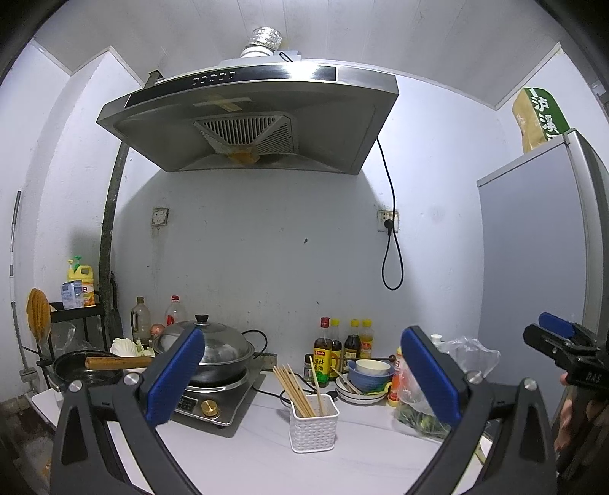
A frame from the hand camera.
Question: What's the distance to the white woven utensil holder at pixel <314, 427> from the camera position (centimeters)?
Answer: Looks like 40.9 cm.

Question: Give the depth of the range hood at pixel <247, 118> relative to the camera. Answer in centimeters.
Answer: Close to 64.2 cm.

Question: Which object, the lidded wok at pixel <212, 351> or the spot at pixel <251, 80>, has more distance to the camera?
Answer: That's the lidded wok at pixel <212, 351>.

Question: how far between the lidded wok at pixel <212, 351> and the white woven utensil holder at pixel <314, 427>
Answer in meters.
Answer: roughly 0.332 m

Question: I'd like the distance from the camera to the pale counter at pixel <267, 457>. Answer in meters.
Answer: It's roughly 0.380 m from the lens.

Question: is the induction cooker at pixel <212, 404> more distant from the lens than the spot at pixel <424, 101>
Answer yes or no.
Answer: no

